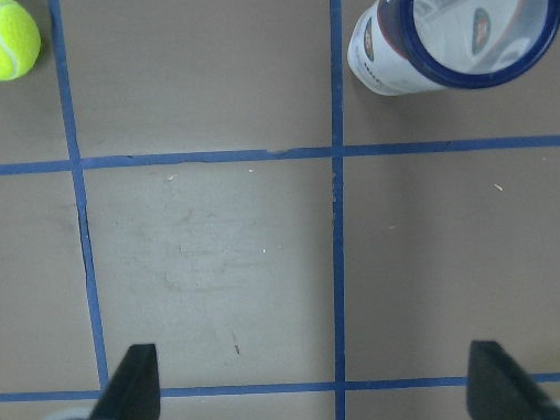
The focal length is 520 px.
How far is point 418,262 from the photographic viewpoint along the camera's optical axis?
1.607 feet

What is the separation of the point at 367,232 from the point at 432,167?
8.3 centimetres

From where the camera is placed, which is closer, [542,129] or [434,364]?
[542,129]

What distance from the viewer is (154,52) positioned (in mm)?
449

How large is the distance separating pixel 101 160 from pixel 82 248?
88 mm

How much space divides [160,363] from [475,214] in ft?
1.108

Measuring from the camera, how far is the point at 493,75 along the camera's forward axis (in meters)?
0.251

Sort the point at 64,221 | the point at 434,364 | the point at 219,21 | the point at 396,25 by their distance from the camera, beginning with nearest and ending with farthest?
the point at 396,25, the point at 219,21, the point at 64,221, the point at 434,364

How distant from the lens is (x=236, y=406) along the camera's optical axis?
1.711ft

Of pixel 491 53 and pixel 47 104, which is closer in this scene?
pixel 491 53

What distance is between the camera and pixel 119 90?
1.496ft

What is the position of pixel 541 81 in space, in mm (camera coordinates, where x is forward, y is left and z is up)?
(456, -229, 113)

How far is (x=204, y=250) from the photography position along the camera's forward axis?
48.7 centimetres

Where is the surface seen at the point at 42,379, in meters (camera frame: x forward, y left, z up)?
(0.515, 0.241, -0.172)

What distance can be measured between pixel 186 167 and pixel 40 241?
0.159 metres

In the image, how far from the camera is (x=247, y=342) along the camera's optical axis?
1.662 ft

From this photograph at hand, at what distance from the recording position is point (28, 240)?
484 millimetres

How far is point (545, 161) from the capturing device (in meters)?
0.470

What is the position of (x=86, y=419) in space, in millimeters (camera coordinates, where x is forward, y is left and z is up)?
(103, 39, -43)

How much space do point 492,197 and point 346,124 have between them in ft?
0.498

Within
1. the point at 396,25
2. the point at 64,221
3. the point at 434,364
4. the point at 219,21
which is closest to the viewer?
the point at 396,25

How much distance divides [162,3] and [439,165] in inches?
11.04
